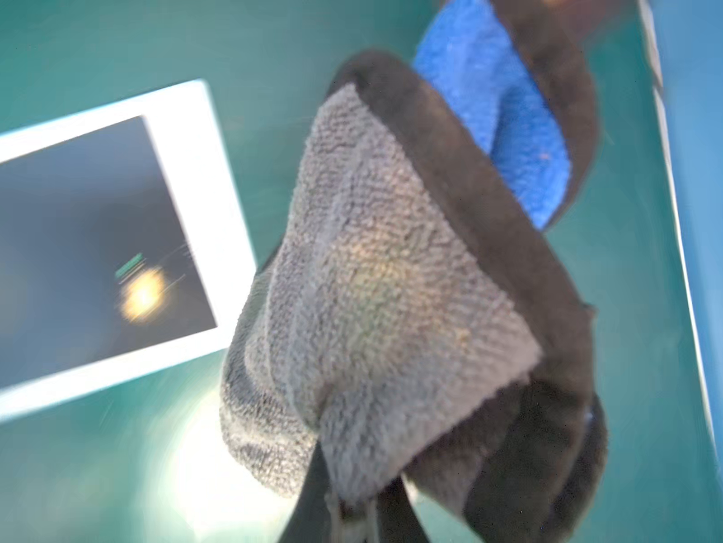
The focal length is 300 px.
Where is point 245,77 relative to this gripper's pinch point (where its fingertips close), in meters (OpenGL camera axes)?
(-0.084, 0.185, -0.125)

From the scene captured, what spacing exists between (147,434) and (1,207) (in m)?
0.202

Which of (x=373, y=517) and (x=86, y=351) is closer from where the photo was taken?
(x=373, y=517)

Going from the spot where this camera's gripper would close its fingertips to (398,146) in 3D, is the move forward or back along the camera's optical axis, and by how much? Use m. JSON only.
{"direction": "back", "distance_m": 0.034}

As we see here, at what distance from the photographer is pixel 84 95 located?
0.213m

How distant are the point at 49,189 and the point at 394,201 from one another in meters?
0.296

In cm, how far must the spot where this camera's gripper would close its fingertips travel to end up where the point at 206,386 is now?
20.4

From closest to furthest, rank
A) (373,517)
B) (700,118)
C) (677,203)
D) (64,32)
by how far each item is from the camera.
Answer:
(373,517)
(64,32)
(700,118)
(677,203)

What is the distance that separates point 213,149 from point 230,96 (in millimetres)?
39

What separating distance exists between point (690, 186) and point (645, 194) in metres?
0.025

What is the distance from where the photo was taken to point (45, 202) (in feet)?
0.721

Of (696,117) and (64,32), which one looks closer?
(64,32)

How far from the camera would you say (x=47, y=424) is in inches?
9.60

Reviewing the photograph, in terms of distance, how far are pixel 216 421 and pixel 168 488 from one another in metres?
0.071

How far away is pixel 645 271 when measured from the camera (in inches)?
10.81

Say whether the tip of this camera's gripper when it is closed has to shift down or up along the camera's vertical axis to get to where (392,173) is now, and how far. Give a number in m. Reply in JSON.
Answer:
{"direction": "up", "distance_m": 0.066}

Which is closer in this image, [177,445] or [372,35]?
[372,35]

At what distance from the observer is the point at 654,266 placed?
10.82 inches

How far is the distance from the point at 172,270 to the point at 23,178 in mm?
128

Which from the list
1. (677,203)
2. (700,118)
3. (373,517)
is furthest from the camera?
(677,203)

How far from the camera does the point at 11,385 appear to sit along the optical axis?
0.236 metres

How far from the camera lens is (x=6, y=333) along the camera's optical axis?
0.230m

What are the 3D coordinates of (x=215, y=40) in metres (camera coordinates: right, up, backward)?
(-0.110, 0.162, -0.216)

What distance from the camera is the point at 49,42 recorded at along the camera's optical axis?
206 mm

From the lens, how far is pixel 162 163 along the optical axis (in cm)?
22.4

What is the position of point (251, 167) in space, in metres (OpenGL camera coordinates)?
(-0.086, 0.076, -0.232)

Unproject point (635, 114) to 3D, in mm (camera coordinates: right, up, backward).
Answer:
(222, 119, -255)
